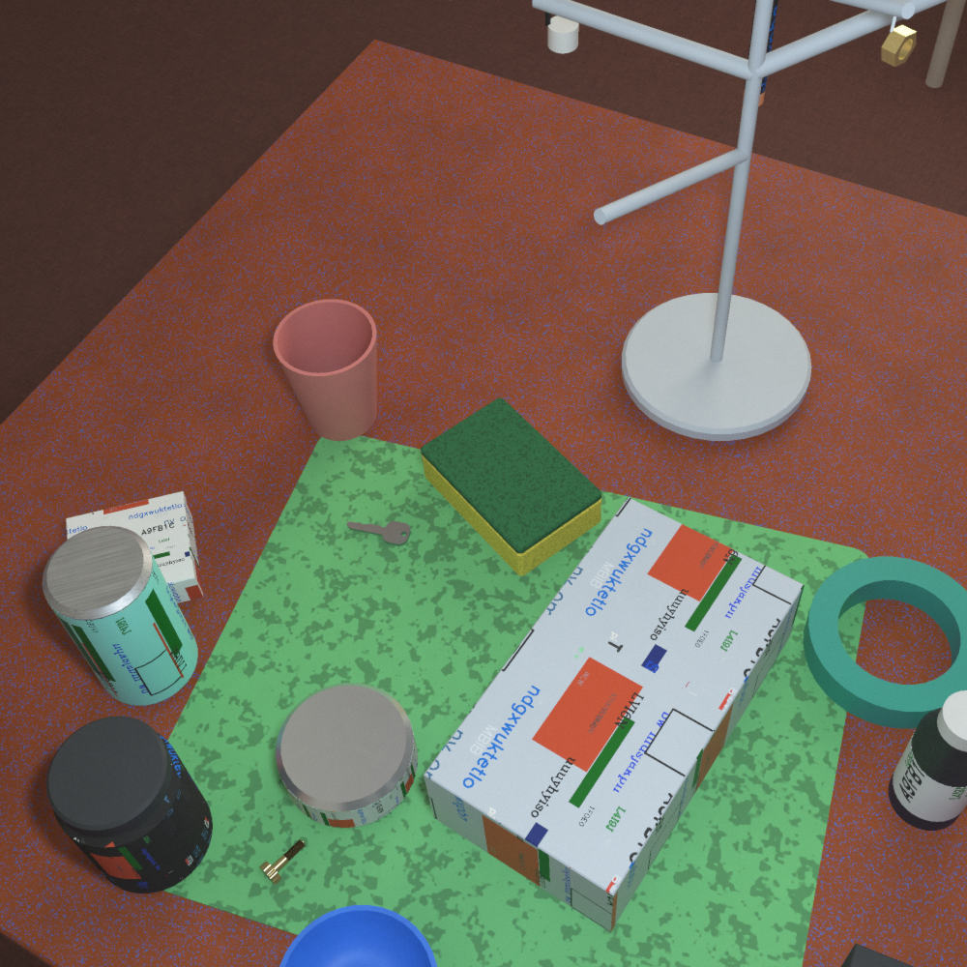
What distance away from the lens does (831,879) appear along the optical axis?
0.739m

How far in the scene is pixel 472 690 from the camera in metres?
0.823

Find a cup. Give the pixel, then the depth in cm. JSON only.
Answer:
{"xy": [329, 349], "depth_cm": 94.8}

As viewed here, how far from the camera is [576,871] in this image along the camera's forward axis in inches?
26.84

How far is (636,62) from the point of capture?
7.263ft

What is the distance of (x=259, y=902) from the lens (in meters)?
0.750

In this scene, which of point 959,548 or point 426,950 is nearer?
point 426,950

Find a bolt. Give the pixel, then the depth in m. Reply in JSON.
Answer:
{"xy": [280, 863], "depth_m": 0.753}

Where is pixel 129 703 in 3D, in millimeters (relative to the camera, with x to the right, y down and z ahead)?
(-232, 144, 826)

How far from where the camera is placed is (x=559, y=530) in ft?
2.822

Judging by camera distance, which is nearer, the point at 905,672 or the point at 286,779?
the point at 286,779

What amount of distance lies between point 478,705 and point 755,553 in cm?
24.5

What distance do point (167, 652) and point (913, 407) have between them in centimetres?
56.4

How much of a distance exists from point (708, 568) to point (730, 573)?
0.014 m

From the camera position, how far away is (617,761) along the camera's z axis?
717 millimetres

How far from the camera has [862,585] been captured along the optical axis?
82.5 cm

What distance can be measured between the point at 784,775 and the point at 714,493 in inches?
8.49

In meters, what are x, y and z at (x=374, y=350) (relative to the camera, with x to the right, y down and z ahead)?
(-0.077, -0.095, 0.896)

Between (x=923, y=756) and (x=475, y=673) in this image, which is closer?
(x=923, y=756)
